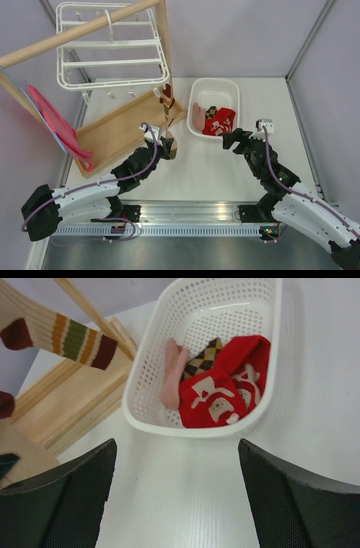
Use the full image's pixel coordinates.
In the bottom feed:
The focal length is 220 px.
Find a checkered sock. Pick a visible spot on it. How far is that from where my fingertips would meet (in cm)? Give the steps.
Where the fingertips would meet: pixel (176, 444), depth: about 14.9 cm
Checkered sock: pixel (202, 357), depth: about 42.5 cm
Ahead = object depth - fingertip depth = 42.5 - 14.9 = 27.6 cm
Right of the fingertips: about 4.8 cm
Down from the fingertips: about -13.0 cm
Total distance = sqrt(ahead^2 + right^2 + down^2) = sqrt(27.6^2 + 4.8^2 + (-13.0)^2) = 30.9 cm
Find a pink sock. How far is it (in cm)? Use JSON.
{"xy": [171, 373], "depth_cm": 41.2}
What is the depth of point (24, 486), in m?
0.074
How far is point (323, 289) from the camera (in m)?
0.404
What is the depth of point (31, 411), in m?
0.631
